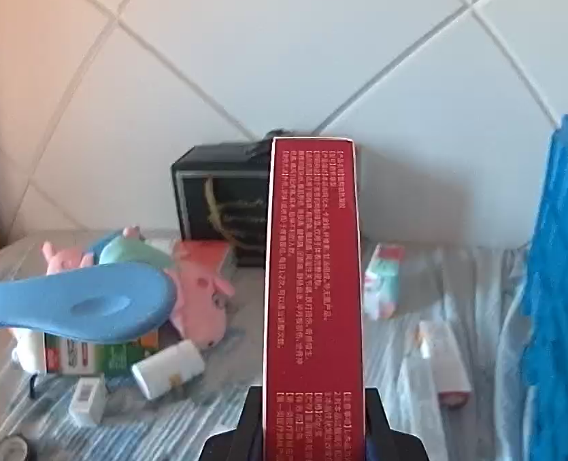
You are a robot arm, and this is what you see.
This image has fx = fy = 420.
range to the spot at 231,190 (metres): 0.66
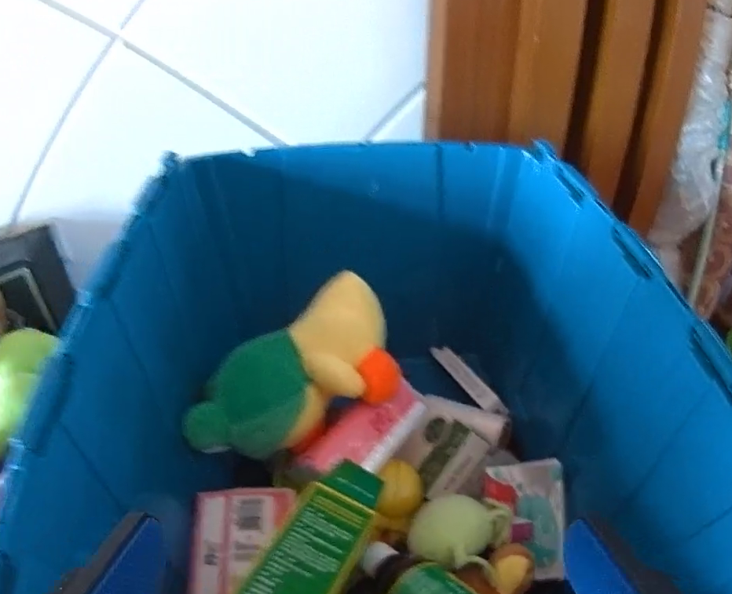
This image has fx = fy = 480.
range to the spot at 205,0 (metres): 0.61
